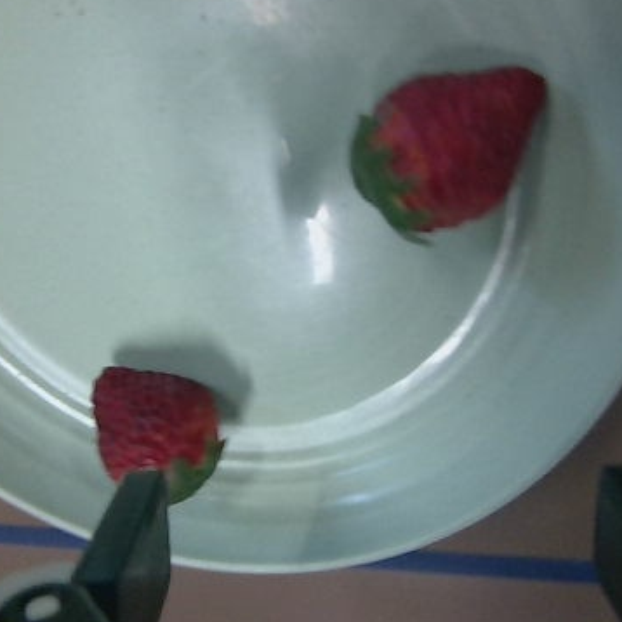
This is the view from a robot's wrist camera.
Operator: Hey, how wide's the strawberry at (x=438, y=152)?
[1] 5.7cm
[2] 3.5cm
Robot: 2
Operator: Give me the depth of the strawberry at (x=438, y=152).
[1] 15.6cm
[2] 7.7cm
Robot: 1
